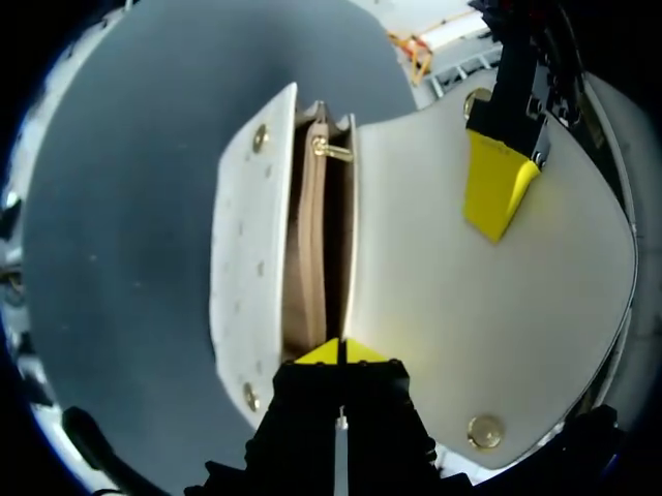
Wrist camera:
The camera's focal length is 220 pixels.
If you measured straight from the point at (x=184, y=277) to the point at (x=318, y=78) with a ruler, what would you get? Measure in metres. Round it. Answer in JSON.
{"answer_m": 0.32}

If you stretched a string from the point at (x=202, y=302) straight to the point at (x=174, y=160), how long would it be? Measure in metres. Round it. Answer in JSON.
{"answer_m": 0.13}

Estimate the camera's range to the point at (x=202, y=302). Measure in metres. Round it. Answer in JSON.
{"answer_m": 0.16}

